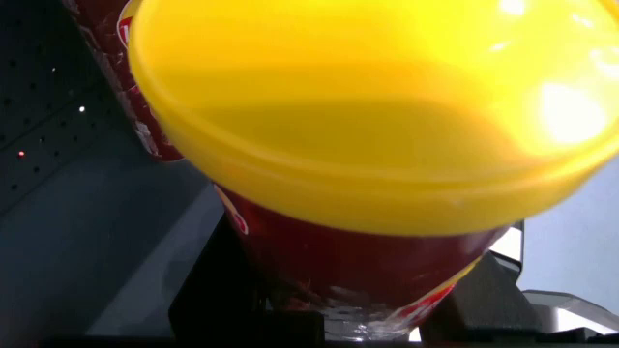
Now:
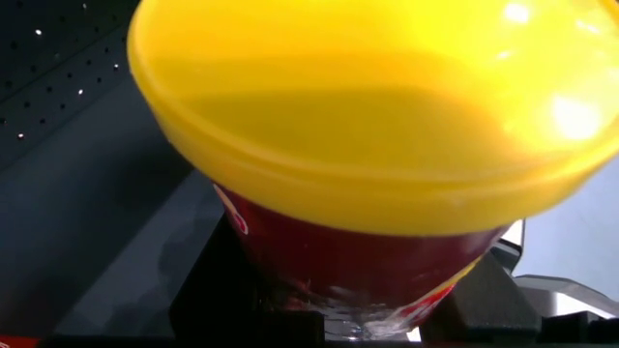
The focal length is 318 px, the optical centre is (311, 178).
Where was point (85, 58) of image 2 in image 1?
[96, 93]
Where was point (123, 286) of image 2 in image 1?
[130, 310]
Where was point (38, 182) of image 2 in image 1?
[51, 210]
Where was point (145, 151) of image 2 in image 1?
[151, 178]
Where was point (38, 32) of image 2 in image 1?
[54, 69]
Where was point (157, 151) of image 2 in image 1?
[162, 178]
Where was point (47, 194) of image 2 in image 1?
[60, 222]
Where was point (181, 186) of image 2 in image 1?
[185, 211]
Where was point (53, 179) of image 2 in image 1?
[66, 207]
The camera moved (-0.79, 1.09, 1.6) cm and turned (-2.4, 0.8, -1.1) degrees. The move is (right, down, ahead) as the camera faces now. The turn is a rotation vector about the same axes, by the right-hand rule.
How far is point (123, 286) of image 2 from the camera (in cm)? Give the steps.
In image 1: (130, 310)
Lens distortion: small
Without the rotation = (130, 310) rotated by (2.4, -0.8, 1.1) degrees = (125, 292)
Shift in y = 292 - 286 = 6 px, too small to triangulate
Depth ≈ 25.3 cm
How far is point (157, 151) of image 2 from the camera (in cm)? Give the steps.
In image 1: (162, 178)
Lens distortion: small
Without the rotation = (162, 178) rotated by (2.4, -0.8, 1.1) degrees = (157, 162)
Shift in y = 162 - 151 = 11 px
Pixels from centre = 162 - 178 = -16 px
Depth = (focal length · move down - pixels from centre · move ahead) / shift = (318 · 1.09 - (-16) · 1.6) / 11 = (346.62 - (-25.6)) / 11 = 372.22 / 11 = 33.8 cm
